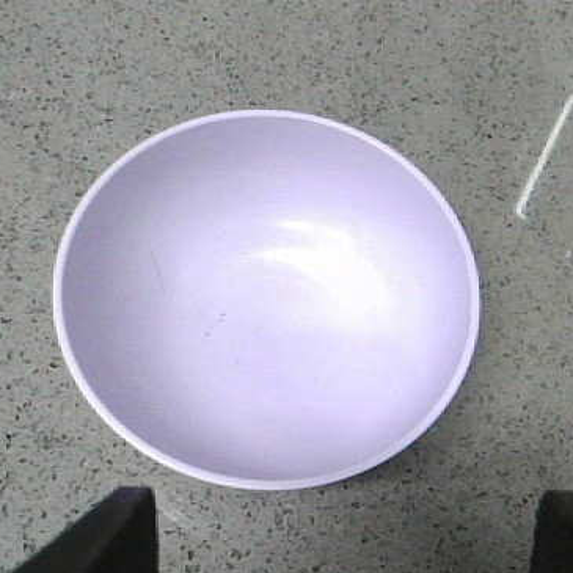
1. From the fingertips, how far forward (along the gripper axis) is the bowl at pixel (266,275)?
18.7 centimetres.
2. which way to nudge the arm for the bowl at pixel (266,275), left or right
Left.
